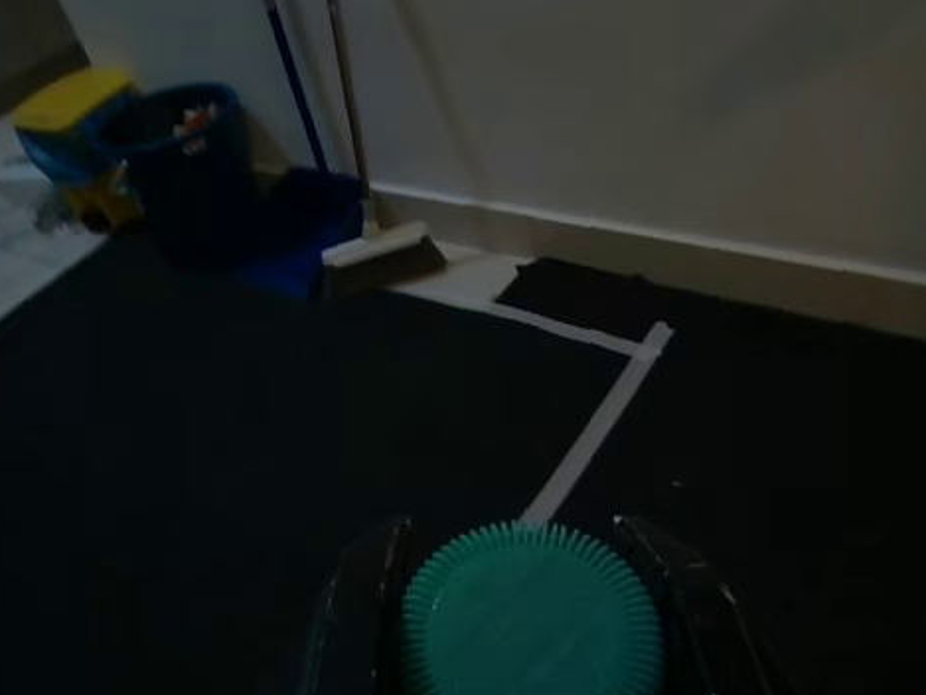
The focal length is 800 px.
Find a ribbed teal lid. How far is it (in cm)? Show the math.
Position in the image: (532, 632)
Edge pixels: (403, 664), (662, 664)
Size in the image = 662 - 403 = 259 px
Actual size ≈ 2.5 cm
Distance = focal length * actual size / size in the image = 800 * 2.5 / 259 = 7.7 cm
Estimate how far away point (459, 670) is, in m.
0.079
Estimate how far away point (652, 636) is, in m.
0.080
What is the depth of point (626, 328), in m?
1.370
